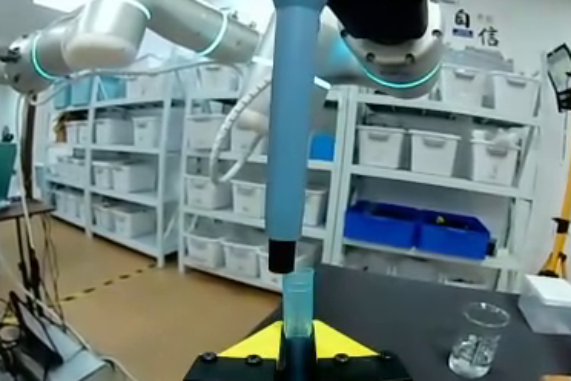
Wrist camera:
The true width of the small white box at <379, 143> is 0.8 ft.
